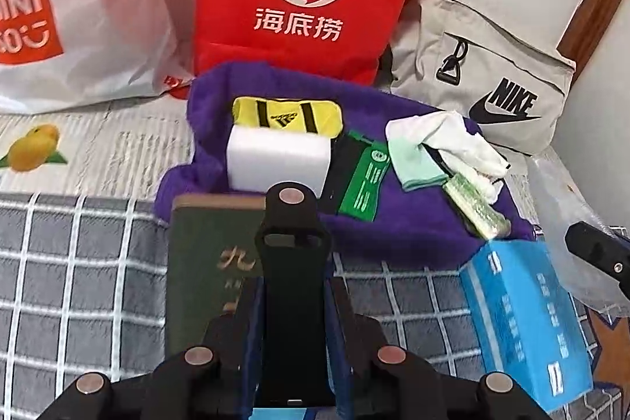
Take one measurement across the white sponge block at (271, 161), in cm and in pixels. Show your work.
Physical span ≈ 8.1 cm
Endpoints: (226, 157), (328, 166)
Span in pixels = √((328 − 226)² + (166 − 157)²) = 102 px
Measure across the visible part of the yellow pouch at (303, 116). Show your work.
Physical span ≈ 11.0 cm
Endpoints: (232, 110), (342, 120)
Span in pixels = √((342 − 232)² + (120 − 110)²) = 110 px
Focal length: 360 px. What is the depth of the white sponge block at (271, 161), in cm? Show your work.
Distance = focal length × physical span / span in pixels = 360 × 8.1 / 102 = 28.6 cm
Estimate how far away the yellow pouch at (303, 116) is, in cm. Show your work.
Distance = focal length × physical span / span in pixels = 360 × 11.0 / 110 = 36.0 cm
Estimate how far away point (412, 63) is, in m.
0.429
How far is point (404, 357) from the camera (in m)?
0.077
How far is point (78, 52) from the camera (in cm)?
25.9
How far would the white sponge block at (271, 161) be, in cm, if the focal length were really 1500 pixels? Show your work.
Distance = focal length × physical span / span in pixels = 1500 × 8.1 / 102 = 119.1 cm
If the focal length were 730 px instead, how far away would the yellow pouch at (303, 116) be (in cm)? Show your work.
Distance = focal length × physical span / span in pixels = 730 × 11.0 / 110 = 73.0 cm
